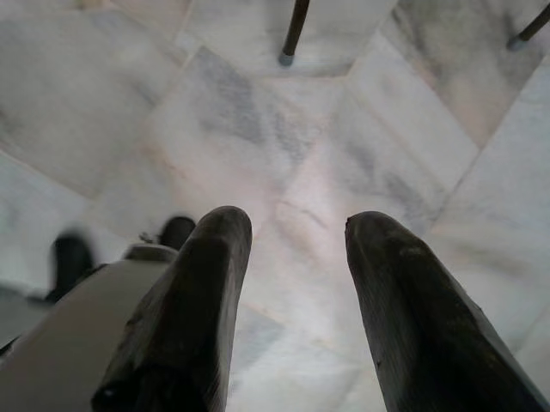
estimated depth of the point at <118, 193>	61.3 cm
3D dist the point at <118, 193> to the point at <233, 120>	24.1 cm
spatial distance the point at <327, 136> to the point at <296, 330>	37.7 cm
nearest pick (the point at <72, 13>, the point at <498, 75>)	The point at <72, 13>
